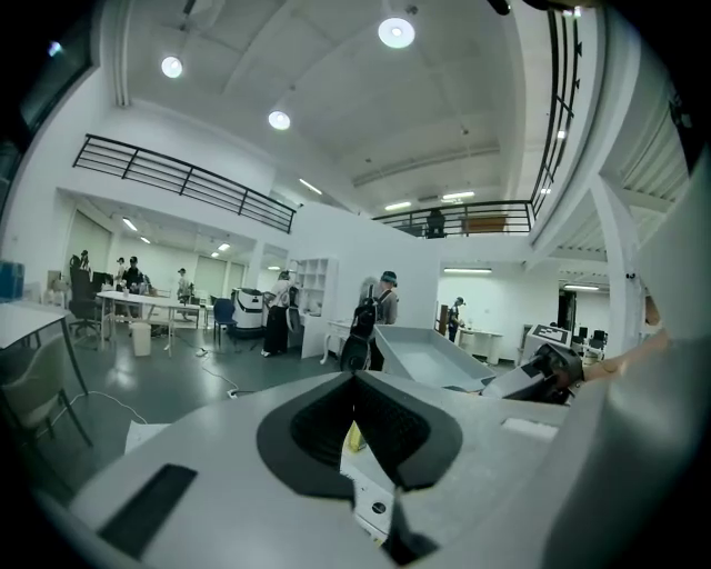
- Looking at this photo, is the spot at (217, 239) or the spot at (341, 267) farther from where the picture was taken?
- the spot at (217, 239)
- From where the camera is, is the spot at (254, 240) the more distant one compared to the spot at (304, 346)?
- yes
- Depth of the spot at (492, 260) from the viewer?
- 316 cm
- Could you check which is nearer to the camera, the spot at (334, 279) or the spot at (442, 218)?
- the spot at (334, 279)
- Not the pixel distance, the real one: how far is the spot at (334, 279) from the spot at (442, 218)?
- 327 cm
